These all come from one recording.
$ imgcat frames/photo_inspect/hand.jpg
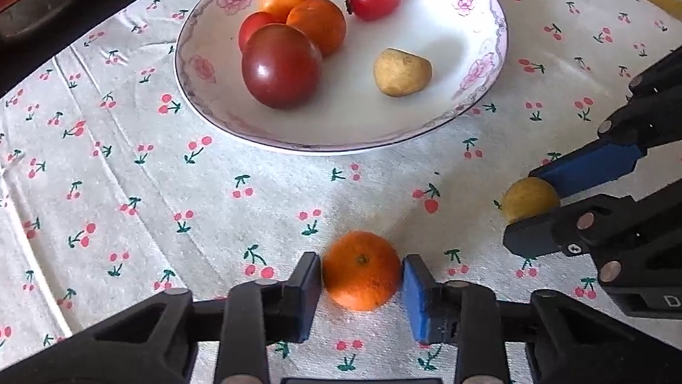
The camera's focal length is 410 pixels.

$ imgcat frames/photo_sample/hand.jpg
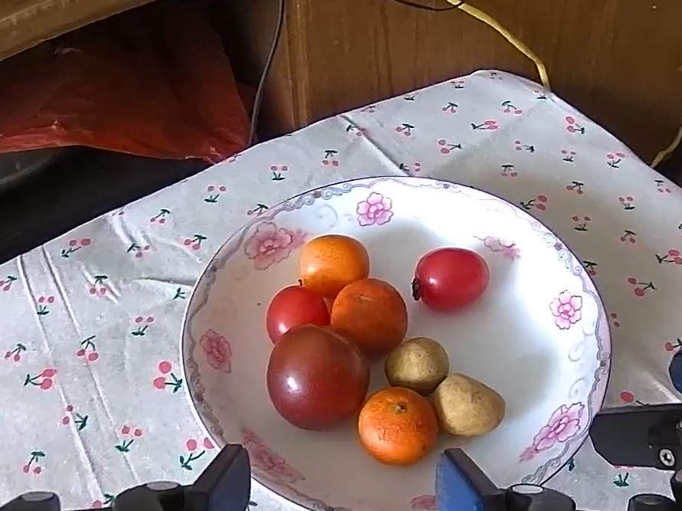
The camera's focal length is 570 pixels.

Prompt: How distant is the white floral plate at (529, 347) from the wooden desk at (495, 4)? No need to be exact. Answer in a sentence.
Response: The distance from the wooden desk at (495, 4) to the white floral plate at (529, 347) is 11 inches.

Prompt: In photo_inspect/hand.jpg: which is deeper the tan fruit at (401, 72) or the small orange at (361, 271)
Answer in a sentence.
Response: Of the pair the tan fruit at (401, 72) and the small orange at (361, 271), the one farther out is the tan fruit.

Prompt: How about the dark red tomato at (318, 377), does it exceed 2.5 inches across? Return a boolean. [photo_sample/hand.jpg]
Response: false

